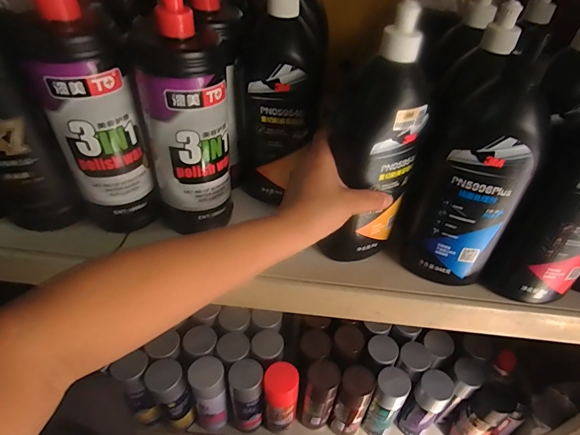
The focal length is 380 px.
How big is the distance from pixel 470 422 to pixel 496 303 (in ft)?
1.492

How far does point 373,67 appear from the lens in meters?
0.324

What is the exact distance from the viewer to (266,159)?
464mm

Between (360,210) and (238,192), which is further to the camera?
(238,192)

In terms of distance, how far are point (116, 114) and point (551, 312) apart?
489 mm

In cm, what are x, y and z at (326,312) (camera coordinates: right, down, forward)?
(4.2, 11.0, 42.6)

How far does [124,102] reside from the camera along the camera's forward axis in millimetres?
371

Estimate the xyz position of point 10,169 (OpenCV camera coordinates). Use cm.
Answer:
(-27.2, -4.5, 39.8)

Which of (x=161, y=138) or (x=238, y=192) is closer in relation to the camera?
(x=161, y=138)

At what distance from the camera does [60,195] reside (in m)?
0.440

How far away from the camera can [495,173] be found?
0.315 metres

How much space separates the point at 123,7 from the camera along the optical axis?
1.409ft

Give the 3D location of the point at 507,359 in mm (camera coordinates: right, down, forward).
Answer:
(441, 288, 713)

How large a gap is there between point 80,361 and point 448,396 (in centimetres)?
62.6

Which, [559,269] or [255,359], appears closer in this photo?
[559,269]

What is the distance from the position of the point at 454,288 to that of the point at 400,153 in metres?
0.174

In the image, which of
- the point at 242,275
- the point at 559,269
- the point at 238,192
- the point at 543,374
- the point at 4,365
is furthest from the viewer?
the point at 543,374

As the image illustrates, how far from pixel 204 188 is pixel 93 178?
0.353 feet

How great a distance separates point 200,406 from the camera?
2.360 ft

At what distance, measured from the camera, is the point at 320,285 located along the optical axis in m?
0.426

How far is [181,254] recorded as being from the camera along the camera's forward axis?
0.288 meters

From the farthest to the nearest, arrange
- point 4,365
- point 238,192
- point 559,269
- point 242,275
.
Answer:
1. point 238,192
2. point 559,269
3. point 242,275
4. point 4,365

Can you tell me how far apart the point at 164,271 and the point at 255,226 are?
0.080 metres
